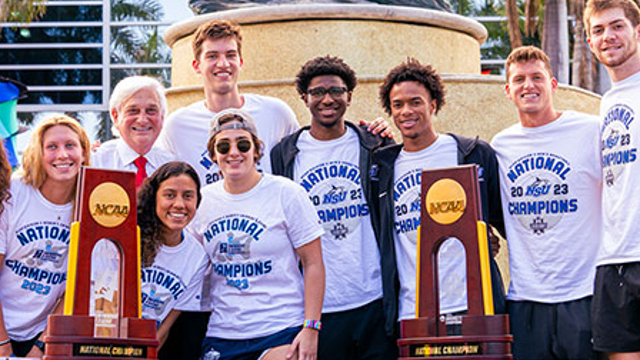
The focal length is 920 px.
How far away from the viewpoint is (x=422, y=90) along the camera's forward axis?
431 centimetres

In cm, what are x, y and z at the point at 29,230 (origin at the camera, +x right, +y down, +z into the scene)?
(-129, 22, 407)

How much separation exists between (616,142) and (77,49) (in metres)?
27.0

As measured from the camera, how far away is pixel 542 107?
4.48 meters

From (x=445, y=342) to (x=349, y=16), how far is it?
636 cm

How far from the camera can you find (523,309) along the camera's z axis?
4340mm

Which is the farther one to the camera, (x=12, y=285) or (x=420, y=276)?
(x=12, y=285)

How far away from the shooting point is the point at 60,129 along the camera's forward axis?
4.13 m

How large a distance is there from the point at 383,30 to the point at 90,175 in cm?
634

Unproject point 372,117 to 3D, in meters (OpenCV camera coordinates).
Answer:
(0.46, -0.55, 8.14)

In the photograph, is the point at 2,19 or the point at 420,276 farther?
the point at 2,19

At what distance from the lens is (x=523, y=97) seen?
449cm

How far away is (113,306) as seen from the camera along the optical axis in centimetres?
319

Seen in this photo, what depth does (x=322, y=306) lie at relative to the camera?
401 cm

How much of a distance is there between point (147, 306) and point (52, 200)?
0.68 meters

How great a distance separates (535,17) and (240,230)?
64.7ft

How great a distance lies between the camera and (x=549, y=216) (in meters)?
4.36

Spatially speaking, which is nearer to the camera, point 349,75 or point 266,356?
point 266,356

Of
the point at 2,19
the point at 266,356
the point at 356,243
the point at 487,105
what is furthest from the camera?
the point at 2,19

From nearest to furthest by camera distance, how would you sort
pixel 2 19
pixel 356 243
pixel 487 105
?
pixel 356 243
pixel 487 105
pixel 2 19

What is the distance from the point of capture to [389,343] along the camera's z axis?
4.37 m

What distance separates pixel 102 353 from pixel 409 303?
5.41 feet

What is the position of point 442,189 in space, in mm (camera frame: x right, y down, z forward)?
(407, 31, 3086)
